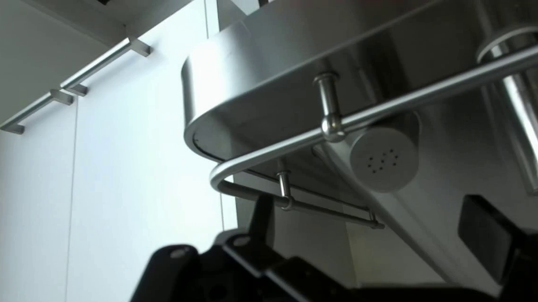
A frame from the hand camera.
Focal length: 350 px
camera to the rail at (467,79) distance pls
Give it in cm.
15.3 centimetres

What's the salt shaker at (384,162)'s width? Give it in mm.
37 millimetres

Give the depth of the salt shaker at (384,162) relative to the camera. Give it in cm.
18.7 centimetres

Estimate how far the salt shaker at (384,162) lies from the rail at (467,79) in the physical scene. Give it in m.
0.057 metres

